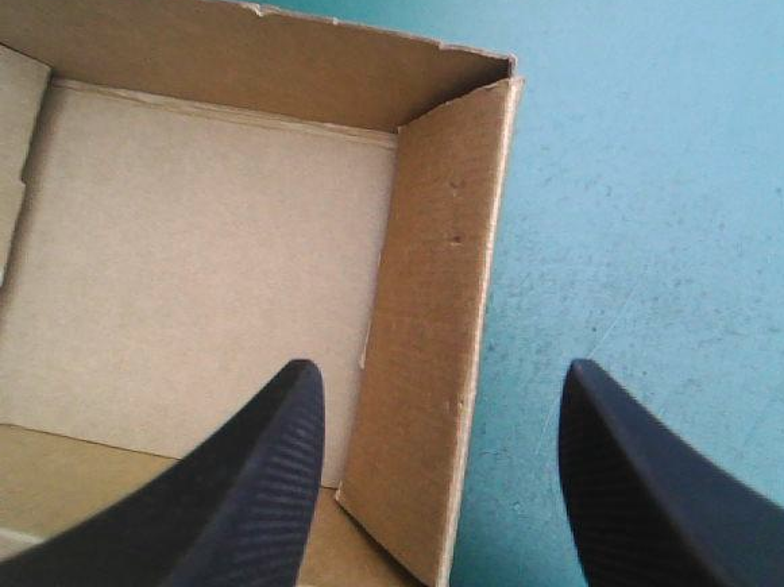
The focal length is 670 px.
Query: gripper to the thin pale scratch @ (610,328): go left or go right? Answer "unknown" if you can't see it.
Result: Hmm, right.
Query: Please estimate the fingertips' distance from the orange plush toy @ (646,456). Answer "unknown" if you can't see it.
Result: unknown
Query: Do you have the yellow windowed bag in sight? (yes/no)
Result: No
